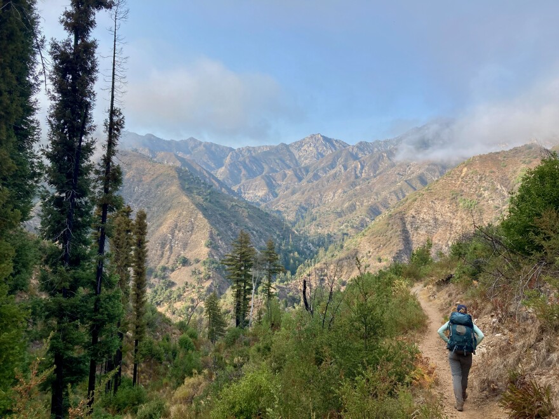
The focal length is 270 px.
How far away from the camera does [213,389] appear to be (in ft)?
27.8

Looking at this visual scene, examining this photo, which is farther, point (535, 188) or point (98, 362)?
point (98, 362)

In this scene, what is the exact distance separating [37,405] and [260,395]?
12.5ft

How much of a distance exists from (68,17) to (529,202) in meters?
17.9

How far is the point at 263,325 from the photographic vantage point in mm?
18281

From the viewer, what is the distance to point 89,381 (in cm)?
1158

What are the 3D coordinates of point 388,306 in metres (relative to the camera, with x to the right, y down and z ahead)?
(4.37, 3.91, 10.88)

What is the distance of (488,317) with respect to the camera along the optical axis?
805 centimetres

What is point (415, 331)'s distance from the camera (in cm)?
1002

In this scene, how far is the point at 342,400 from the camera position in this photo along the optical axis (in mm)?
4797

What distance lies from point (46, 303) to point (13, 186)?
7428 millimetres

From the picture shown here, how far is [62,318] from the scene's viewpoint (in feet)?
33.5

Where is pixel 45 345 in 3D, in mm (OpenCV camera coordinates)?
(-4790, 2788, 5551)

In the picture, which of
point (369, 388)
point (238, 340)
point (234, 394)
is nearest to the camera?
point (369, 388)

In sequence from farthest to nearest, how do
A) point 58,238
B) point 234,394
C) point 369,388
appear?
point 58,238
point 234,394
point 369,388

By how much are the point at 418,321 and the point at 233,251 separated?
87.5ft

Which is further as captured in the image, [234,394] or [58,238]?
[58,238]

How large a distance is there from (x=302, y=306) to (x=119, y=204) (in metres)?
8.93

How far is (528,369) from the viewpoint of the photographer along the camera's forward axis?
4812mm

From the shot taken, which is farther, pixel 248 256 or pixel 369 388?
pixel 248 256

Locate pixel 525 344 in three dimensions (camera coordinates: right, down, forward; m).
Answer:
(4.84, 2.66, 5.35)

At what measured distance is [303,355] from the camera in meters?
6.30

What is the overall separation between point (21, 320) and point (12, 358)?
4.07 feet
